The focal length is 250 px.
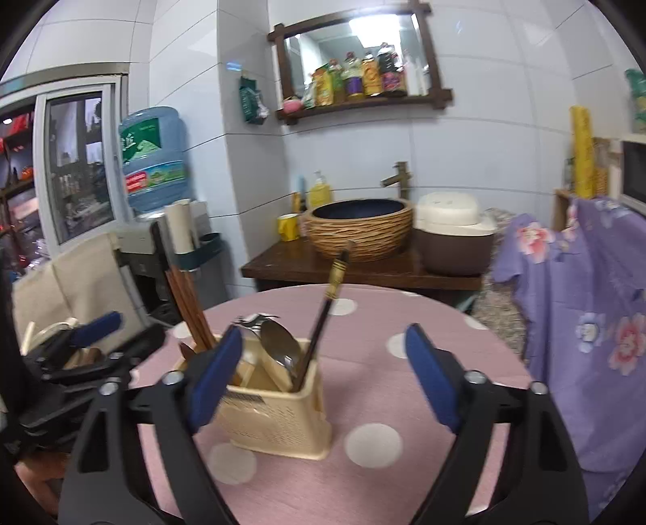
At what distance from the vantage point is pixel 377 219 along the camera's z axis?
0.673 meters

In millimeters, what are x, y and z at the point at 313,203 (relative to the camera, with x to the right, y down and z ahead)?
(-43, -252, 1073)

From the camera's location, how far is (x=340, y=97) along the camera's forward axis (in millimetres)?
849

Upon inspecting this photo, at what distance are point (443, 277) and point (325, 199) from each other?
0.642 meters

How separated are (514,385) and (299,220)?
970 mm

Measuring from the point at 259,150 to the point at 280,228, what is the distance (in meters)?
0.351

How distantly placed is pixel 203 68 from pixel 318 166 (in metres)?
0.684

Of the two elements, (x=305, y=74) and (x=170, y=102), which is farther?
(x=305, y=74)

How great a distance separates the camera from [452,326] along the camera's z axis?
0.425m

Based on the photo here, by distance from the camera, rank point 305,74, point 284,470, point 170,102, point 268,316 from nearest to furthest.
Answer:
point 284,470 → point 268,316 → point 170,102 → point 305,74

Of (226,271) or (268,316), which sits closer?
(268,316)

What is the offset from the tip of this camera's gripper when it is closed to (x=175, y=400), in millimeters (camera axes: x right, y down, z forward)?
(-53, 12, -64)

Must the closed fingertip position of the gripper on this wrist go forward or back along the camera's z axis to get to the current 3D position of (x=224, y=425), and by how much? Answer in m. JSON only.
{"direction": "forward", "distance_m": 0.099}

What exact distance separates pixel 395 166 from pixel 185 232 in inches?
33.26

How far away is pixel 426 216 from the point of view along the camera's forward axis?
57.1 centimetres

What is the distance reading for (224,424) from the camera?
227mm

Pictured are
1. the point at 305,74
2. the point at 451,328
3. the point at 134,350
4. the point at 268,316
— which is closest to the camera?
the point at 134,350

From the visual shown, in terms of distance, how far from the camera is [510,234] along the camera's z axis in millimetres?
547

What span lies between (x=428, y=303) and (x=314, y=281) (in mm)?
356

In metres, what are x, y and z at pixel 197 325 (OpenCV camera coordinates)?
(-0.140, 0.071, 0.243)

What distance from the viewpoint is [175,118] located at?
2.299 ft

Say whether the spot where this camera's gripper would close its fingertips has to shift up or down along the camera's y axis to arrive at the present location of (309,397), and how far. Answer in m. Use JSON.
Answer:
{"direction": "down", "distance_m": 0.075}

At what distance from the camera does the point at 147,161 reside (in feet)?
2.113

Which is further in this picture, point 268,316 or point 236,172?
point 236,172

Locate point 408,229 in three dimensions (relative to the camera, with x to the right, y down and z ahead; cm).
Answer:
(26.8, -9.8, 74.9)

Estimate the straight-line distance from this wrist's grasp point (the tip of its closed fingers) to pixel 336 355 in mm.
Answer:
312

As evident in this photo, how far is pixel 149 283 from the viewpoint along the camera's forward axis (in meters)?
0.846
